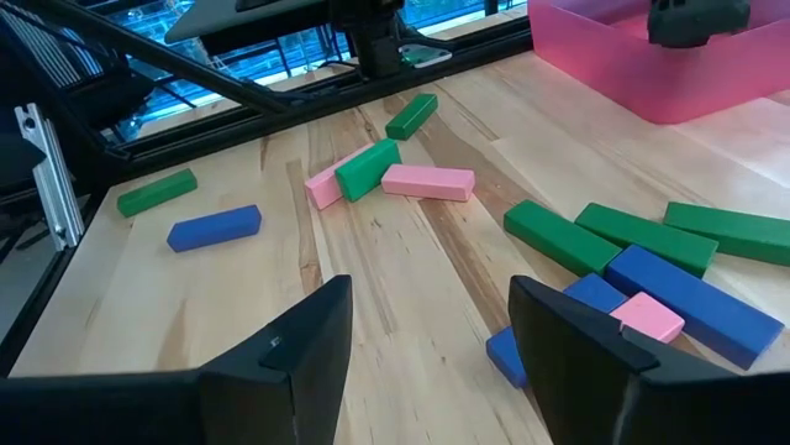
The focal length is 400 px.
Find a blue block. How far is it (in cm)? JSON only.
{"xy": [231, 224], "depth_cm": 33.6}
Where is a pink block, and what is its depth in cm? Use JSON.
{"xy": [435, 183], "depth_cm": 32.0}
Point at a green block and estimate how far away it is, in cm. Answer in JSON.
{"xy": [583, 252], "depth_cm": 23.9}
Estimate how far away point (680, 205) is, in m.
0.250
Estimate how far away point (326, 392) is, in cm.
7.9
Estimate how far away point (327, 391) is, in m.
0.080
